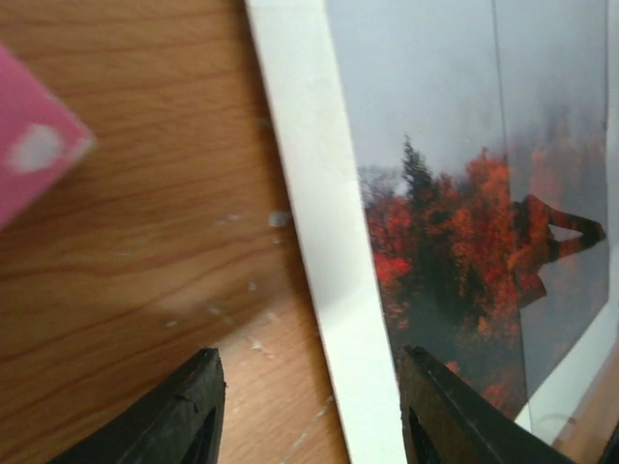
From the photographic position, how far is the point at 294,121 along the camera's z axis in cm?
10.4

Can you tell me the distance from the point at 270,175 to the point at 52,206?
0.052 m

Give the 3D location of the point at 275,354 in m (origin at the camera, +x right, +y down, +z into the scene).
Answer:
(-0.009, 0.036, 0.111)

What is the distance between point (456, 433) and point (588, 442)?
354 millimetres

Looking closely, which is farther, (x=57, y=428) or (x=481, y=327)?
(x=481, y=327)

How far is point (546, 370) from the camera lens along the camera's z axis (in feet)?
0.777

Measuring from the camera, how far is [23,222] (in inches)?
2.83

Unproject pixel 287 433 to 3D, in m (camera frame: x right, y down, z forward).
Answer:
(-0.006, 0.062, 0.117)

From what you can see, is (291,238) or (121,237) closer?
(121,237)

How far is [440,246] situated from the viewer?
0.499 ft

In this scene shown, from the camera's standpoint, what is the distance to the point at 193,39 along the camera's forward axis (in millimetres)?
89

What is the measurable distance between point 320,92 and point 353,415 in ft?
0.347

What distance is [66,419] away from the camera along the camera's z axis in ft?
0.259

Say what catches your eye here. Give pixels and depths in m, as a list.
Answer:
- white sheet [319, 251]: 0.113 m

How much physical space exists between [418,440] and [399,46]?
0.386 ft

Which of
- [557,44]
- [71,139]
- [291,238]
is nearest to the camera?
[71,139]

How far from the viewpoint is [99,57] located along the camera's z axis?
77 millimetres

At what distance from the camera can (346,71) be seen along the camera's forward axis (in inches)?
4.46
